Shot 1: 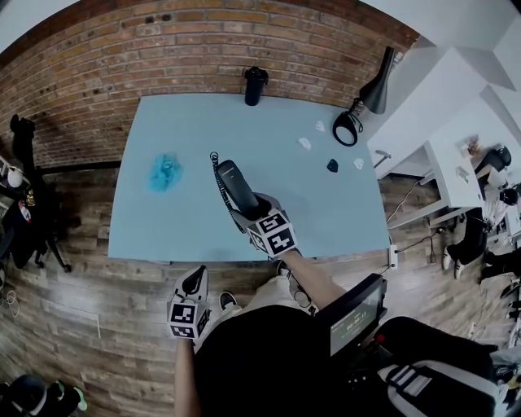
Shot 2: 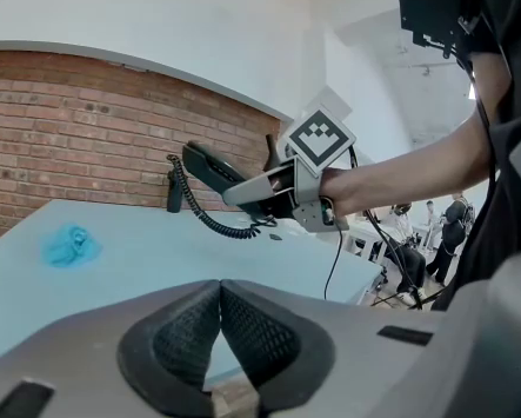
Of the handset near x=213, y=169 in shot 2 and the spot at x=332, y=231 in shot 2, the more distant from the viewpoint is the handset near x=213, y=169 in shot 2.
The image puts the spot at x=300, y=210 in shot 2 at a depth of 24.5 cm.
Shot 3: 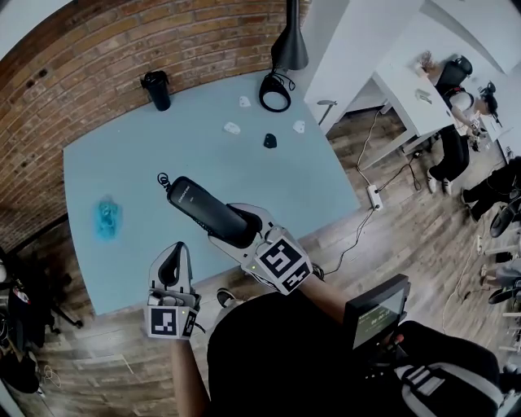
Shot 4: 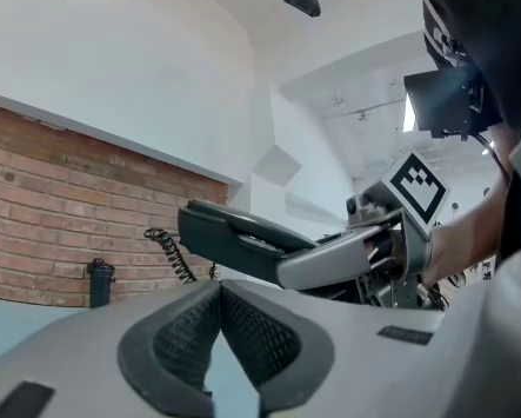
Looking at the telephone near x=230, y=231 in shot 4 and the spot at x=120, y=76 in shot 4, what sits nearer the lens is the telephone near x=230, y=231 in shot 4.
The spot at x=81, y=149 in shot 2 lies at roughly 49.9 cm from the camera.
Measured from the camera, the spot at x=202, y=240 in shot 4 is 16.0 cm away.
